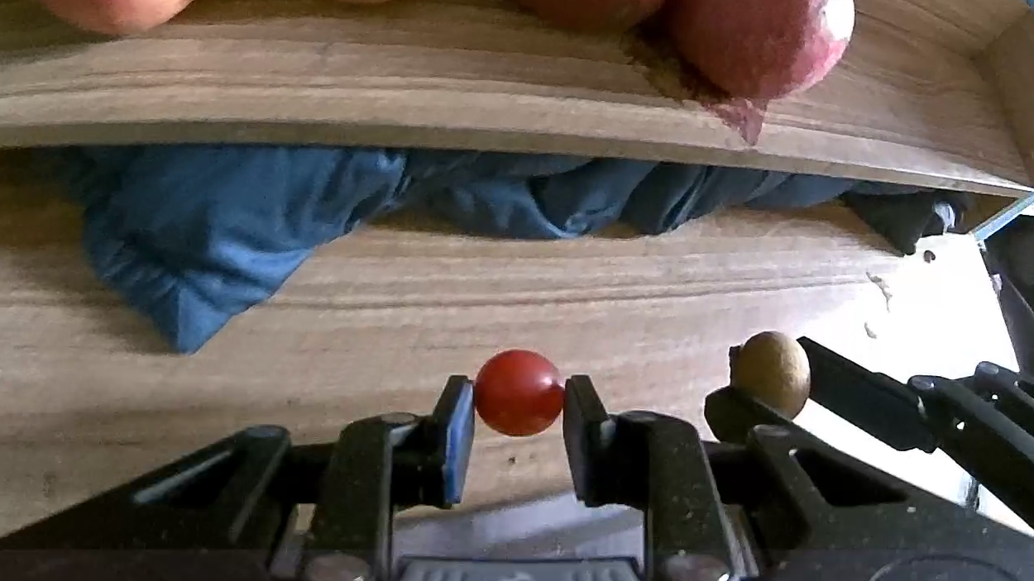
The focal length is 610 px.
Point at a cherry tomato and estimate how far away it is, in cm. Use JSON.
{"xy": [519, 388], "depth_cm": 13.7}
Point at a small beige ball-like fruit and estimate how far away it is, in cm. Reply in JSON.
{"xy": [771, 365], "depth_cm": 16.6}
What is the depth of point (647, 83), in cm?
20.1
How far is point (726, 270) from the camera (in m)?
0.262
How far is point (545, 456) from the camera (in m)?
0.202
